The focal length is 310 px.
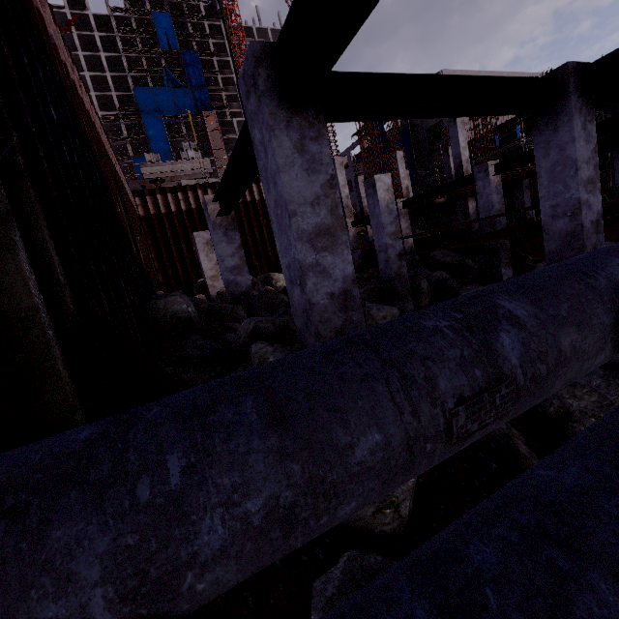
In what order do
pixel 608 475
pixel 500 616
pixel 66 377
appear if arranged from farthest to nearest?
pixel 66 377 → pixel 608 475 → pixel 500 616

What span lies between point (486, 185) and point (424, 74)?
9.29 meters

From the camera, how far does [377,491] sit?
113 centimetres

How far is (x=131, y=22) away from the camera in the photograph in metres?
69.9

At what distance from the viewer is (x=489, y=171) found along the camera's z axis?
11188mm

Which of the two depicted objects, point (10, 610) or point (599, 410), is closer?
point (10, 610)

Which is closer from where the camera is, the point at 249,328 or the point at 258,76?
the point at 258,76

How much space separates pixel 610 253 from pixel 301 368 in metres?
2.28

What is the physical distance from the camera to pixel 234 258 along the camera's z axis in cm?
777

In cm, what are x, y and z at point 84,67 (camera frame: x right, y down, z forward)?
(-4754, -5123, 6544)

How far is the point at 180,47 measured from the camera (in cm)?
7506

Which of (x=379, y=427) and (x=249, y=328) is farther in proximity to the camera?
(x=249, y=328)

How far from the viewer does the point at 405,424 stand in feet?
3.70

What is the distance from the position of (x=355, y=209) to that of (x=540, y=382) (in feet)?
184

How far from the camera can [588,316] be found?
160 centimetres

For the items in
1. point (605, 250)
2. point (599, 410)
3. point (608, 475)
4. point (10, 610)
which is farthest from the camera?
point (599, 410)

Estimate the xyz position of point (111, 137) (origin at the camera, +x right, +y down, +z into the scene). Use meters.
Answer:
(-40.52, -35.17, 63.41)

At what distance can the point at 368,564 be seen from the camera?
5.50ft

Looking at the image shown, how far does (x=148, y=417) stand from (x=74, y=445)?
207mm

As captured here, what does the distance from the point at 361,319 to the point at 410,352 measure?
2.19 metres

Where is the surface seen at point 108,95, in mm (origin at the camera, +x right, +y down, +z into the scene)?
(-44013, -46982, 67875)

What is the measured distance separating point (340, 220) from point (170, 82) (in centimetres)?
8997

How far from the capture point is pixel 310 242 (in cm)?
317
